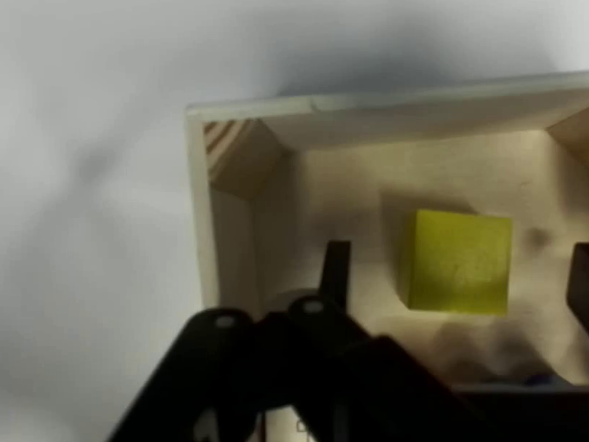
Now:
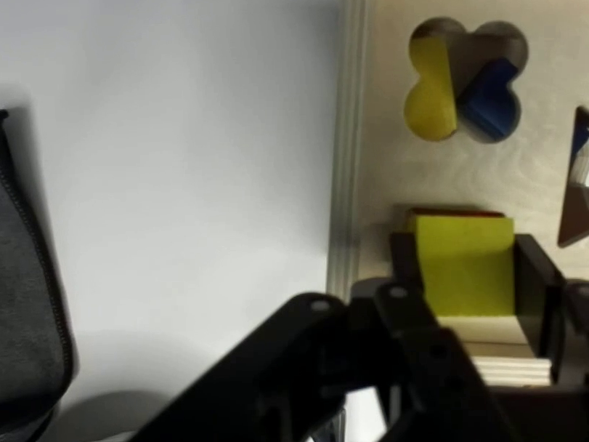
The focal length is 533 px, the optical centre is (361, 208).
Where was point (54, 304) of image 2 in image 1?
out of view
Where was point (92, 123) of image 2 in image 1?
out of view
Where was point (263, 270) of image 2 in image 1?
out of view
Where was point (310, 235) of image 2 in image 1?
out of view
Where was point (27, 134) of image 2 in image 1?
out of view
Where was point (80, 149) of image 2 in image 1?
out of view
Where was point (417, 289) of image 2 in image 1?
on the gripper
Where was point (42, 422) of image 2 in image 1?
out of view
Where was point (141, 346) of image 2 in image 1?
out of view
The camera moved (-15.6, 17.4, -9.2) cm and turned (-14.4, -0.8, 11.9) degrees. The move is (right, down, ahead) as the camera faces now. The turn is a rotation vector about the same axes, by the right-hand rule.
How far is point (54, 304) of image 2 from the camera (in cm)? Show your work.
In image 1: out of view, so can't triangulate
Depth ≈ 30.8 cm
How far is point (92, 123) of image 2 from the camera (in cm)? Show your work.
In image 1: out of view, so can't triangulate
Depth ≈ 29.3 cm
